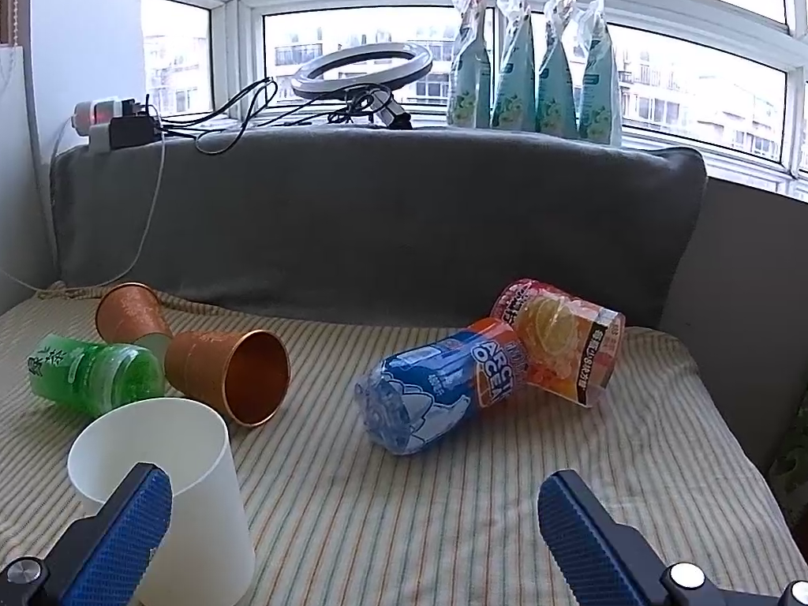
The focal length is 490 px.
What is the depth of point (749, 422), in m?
0.508
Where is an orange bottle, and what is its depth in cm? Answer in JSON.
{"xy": [562, 342], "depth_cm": 33.8}
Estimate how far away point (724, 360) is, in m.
0.487
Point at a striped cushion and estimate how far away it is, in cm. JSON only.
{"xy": [428, 590], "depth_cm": 22.8}
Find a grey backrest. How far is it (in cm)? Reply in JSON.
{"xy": [388, 219], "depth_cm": 52.1}
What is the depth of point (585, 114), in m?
0.575
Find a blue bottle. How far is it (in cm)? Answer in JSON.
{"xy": [428, 393], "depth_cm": 30.5}
